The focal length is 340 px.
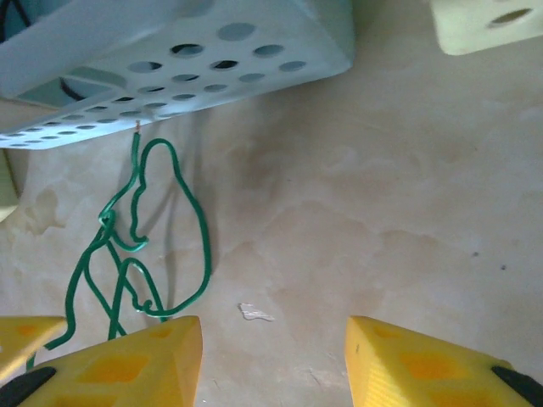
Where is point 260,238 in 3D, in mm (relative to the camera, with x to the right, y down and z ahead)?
(-4, 13, 139)

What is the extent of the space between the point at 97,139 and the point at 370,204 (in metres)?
0.151

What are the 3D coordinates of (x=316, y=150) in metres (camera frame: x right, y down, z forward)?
(0.017, -0.021, 0.125)

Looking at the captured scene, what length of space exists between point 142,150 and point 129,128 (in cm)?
1.5

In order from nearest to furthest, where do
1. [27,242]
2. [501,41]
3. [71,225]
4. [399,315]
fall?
[501,41]
[399,315]
[71,225]
[27,242]

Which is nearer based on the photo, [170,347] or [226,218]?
[170,347]

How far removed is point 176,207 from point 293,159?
0.065 metres

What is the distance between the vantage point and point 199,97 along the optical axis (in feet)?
0.408

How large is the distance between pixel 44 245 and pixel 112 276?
6.8 centimetres

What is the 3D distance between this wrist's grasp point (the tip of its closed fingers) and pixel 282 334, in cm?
4.6

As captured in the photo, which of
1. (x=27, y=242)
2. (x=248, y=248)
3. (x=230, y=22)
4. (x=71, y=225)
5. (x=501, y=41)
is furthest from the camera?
(x=27, y=242)

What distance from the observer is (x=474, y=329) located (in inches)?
4.09

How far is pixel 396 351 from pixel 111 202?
0.159 meters

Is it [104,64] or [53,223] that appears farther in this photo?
[53,223]

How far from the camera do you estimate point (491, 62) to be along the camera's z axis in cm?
9.8

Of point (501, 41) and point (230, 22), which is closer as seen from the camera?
point (230, 22)

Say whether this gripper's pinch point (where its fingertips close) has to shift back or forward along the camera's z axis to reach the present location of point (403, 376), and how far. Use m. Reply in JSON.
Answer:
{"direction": "back", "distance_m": 0.032}

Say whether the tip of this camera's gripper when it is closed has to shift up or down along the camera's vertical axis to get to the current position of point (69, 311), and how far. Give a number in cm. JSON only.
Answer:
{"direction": "down", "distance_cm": 2.7}

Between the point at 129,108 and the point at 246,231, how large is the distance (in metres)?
0.067

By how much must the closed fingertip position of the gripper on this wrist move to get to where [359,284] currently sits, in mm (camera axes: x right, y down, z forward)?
(31, -7, 27)

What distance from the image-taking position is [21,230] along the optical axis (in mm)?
227

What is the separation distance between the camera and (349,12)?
0.105m

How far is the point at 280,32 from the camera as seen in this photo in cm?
7.8

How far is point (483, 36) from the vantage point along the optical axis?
0.086 metres

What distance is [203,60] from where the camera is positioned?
8.9 cm

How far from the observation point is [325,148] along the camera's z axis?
0.123m

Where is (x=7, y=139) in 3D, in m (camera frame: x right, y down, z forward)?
(-0.128, -0.033, 0.160)
